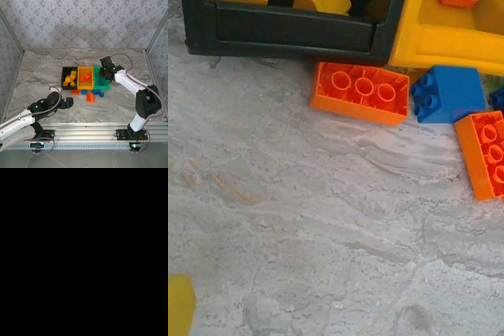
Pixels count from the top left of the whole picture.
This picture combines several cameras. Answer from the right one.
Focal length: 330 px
> I need to know whether the black container seen at (292,33) is less than 32cm from the hand's fingertips. (Y/N)
Y
